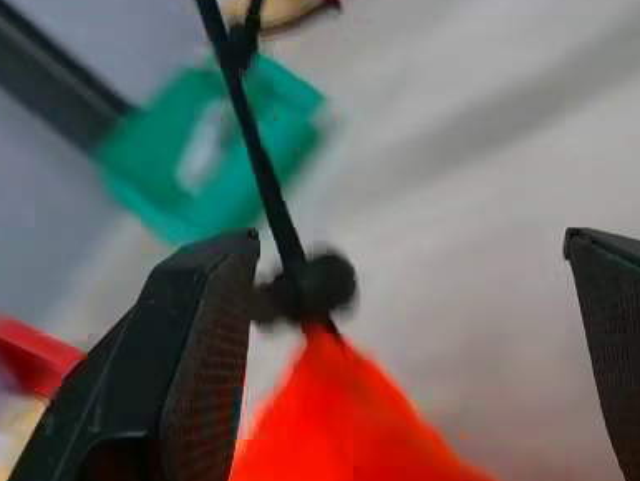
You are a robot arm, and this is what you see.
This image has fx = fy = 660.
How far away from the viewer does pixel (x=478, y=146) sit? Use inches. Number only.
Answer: 10.3
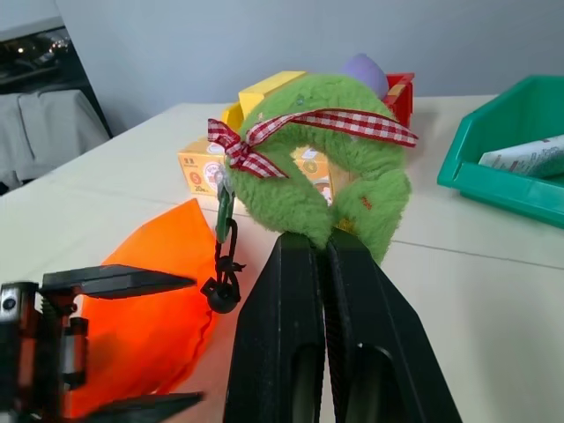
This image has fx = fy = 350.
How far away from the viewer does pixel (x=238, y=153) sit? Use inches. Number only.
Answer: 3.7
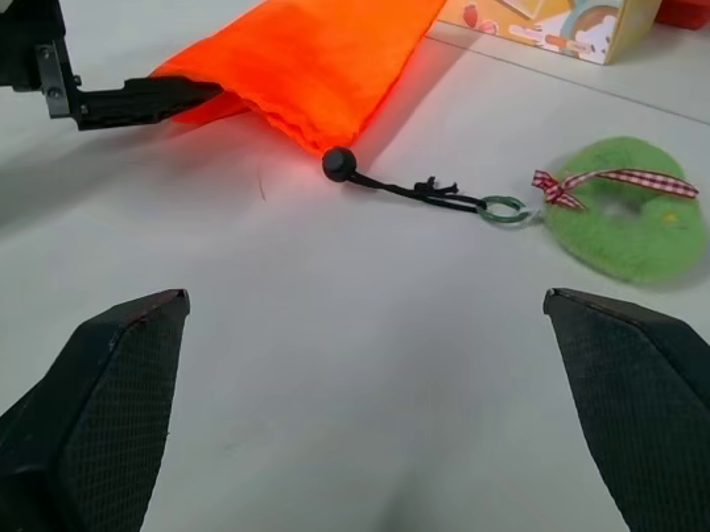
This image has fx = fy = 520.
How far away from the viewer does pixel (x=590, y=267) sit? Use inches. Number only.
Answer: 8.6
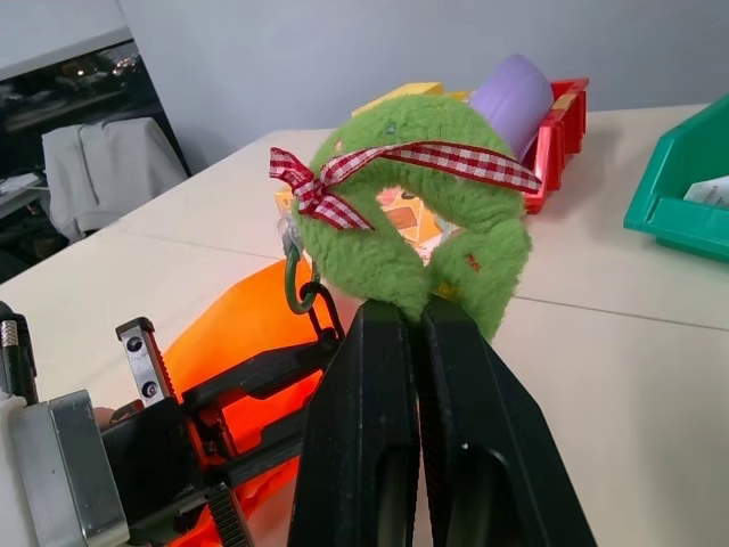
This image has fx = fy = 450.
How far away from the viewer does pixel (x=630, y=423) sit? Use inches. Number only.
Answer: 8.9
